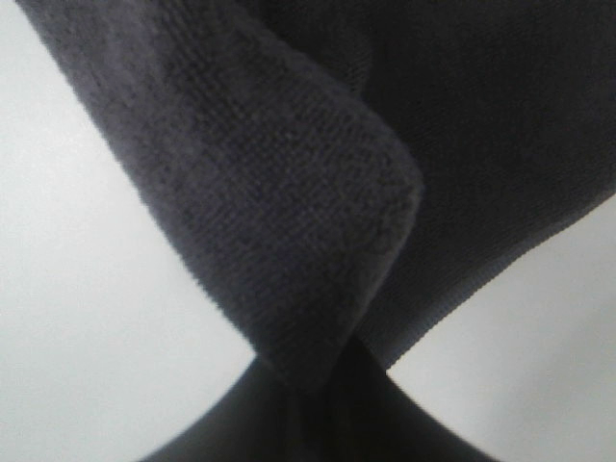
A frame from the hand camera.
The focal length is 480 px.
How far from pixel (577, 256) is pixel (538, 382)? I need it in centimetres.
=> 6.6 cm.
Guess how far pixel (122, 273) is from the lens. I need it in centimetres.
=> 20.0 cm.
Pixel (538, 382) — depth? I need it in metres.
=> 0.227 m.
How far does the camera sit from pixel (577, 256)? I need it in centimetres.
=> 20.2 cm.
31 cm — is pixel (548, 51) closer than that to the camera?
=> Yes.
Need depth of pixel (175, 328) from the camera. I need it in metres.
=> 0.211 m.
